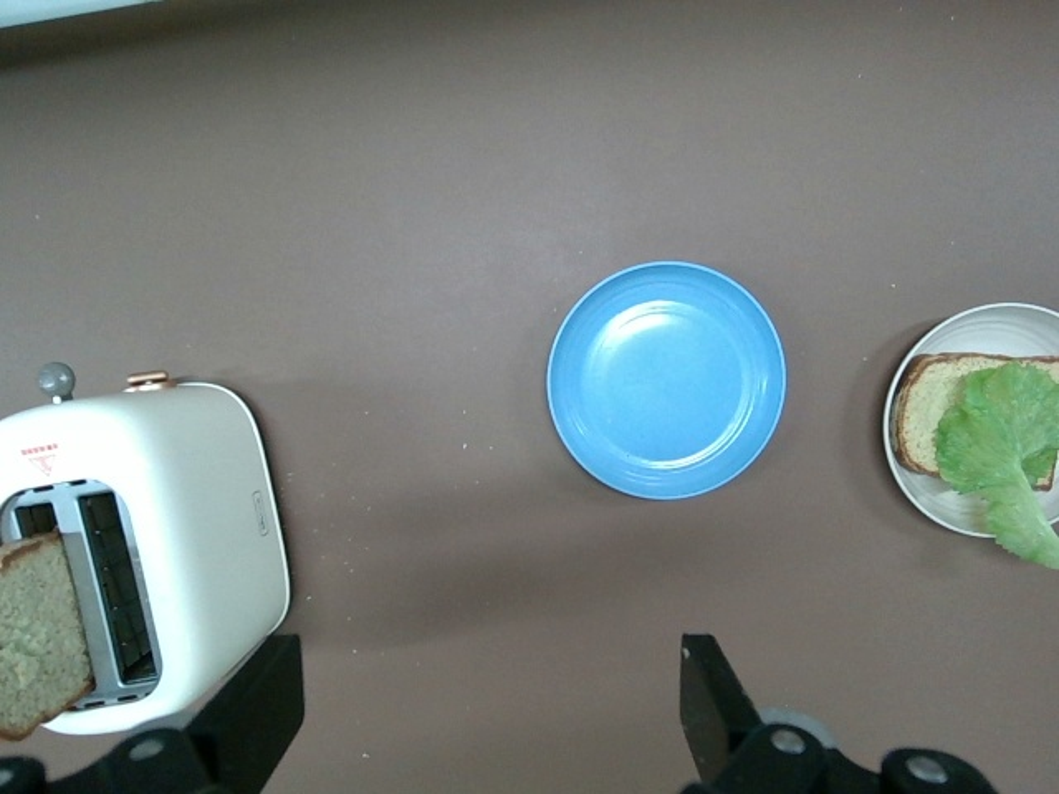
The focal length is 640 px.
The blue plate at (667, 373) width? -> About 0.198 m.
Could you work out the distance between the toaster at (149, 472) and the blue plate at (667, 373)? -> About 0.392 m.
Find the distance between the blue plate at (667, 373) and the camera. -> About 0.547 m.
